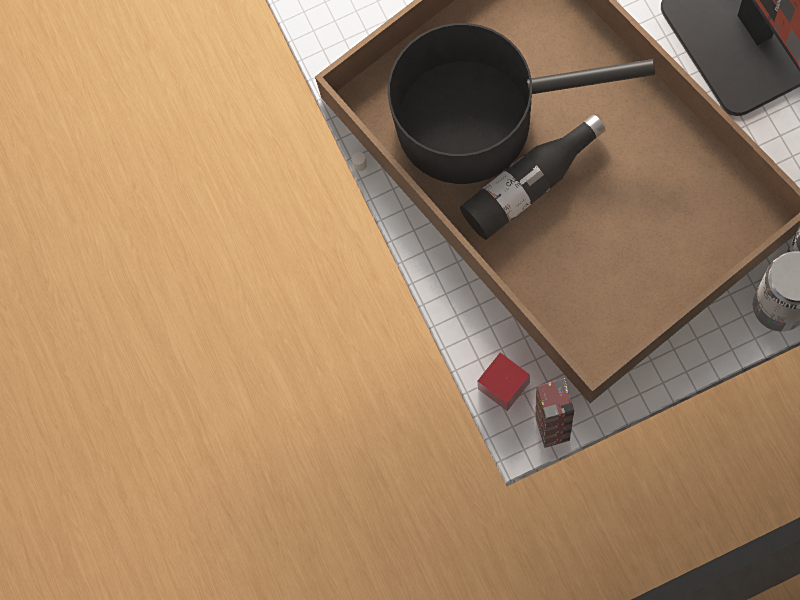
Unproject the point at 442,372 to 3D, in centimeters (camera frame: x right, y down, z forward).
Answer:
(8.6, 14.6, 305.8)

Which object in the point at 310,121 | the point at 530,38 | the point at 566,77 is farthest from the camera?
the point at 310,121

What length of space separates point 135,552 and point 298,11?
123.7 cm

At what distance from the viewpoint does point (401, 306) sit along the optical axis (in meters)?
3.104

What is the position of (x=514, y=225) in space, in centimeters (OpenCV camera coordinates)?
(16.2, -10.6, 215.6)

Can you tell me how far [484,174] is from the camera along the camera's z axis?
84.87 inches

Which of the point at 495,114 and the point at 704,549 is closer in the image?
the point at 495,114

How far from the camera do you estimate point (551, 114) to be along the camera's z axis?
2199 mm

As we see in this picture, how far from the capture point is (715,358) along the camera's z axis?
208.2 centimetres

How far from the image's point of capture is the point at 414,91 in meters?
2.222

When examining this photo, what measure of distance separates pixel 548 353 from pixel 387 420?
0.994 meters

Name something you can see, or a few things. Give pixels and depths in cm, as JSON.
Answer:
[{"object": "box", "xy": [554, 412], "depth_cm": 188.0}, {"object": "bottle", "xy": [527, 179], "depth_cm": 211.1}]

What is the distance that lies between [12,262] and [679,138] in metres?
1.598

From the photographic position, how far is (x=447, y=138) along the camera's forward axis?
2.197 metres

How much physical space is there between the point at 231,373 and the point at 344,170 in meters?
0.491

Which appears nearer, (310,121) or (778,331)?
(778,331)

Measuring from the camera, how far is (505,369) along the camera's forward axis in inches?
80.65

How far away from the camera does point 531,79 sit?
2092 mm
